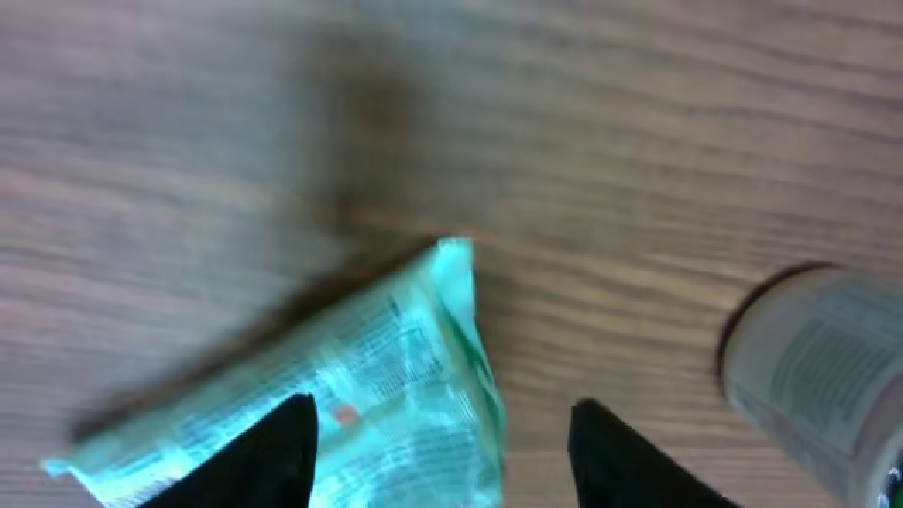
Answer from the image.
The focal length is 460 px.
1. Which way, left or right, would the jar at (834, 376) travel in the picture if someone kicked it straight at the packet at (353, 409)?
A: right B: left
B
2. Someone directly behind the camera, looking where it looks, wants to face the jar at (834, 376). Should they turn right or left?
A: left B: right
B
